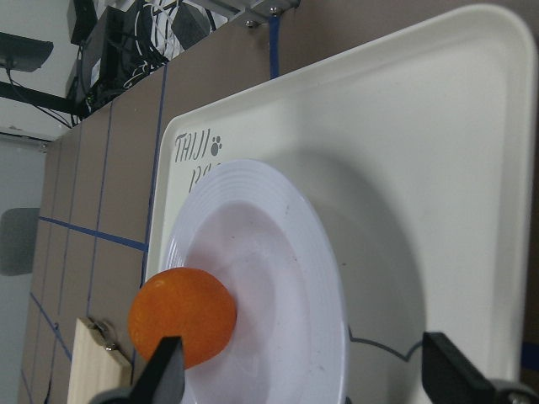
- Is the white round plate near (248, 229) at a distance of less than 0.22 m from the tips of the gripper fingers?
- Yes
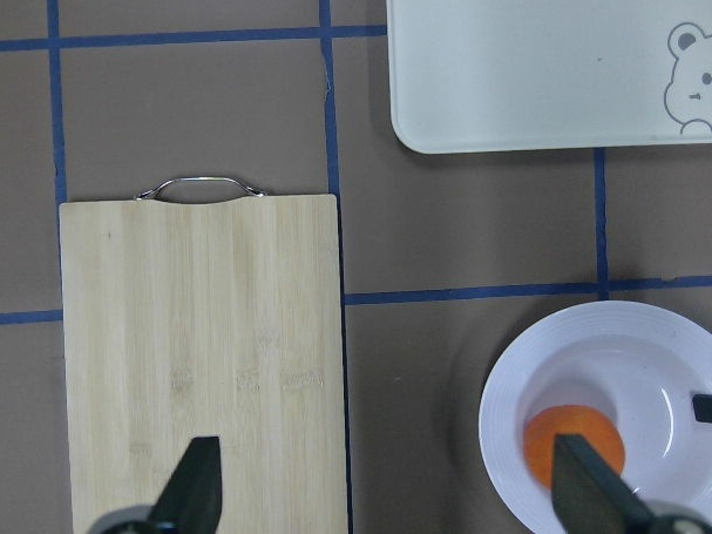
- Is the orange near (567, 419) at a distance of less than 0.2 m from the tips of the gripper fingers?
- No
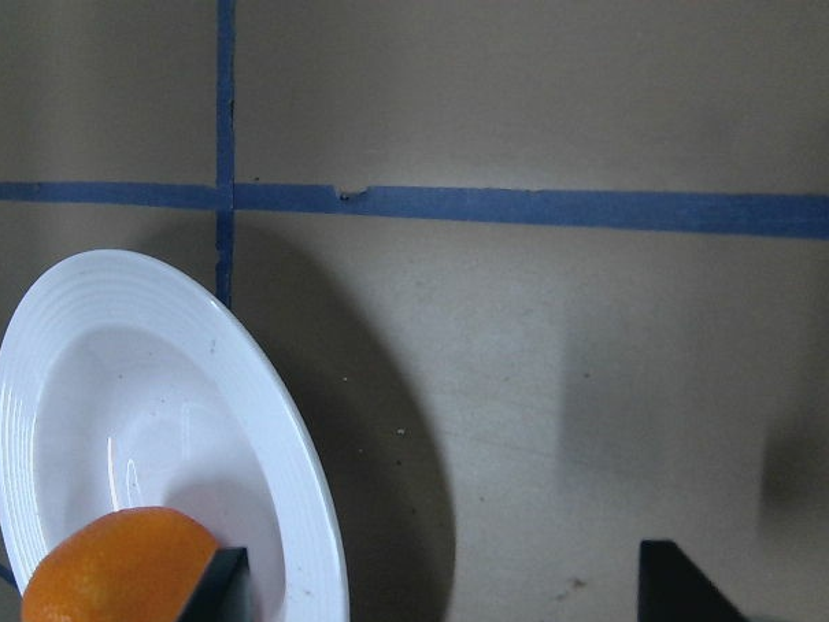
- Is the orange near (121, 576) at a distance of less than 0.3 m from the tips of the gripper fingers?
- Yes
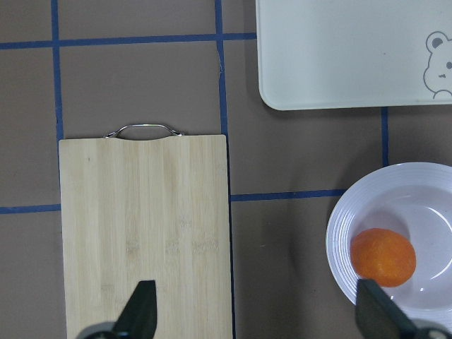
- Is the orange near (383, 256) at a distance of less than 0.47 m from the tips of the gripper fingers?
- Yes
